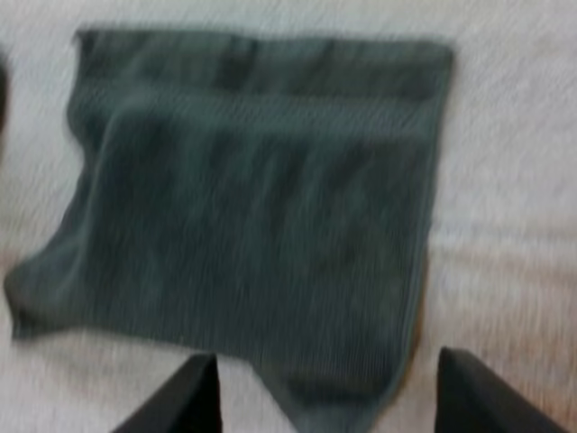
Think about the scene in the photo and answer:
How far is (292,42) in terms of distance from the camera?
0.370 metres

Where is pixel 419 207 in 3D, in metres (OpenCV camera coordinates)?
(0.074, -0.011, 0.328)

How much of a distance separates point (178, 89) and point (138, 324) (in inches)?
6.66

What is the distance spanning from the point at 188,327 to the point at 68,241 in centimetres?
12.0

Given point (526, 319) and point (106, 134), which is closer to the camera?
point (526, 319)

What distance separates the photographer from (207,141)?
0.384m

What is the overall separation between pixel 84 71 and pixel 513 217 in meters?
0.330

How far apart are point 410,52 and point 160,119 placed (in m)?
0.181

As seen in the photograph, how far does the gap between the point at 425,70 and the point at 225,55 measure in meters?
0.142

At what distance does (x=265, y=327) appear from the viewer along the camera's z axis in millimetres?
347

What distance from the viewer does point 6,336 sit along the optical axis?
406 millimetres

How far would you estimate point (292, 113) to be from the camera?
0.362 meters

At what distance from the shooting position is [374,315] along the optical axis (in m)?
0.326

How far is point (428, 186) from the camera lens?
0.328 meters

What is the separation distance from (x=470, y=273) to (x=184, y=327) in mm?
185

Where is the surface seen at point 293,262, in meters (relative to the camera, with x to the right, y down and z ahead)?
(-0.001, 0.024, 0.348)

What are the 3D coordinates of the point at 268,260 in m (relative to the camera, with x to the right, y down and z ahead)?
(-0.017, 0.023, 0.354)

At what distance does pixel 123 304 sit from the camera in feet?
1.253

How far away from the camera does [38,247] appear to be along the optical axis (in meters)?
0.415
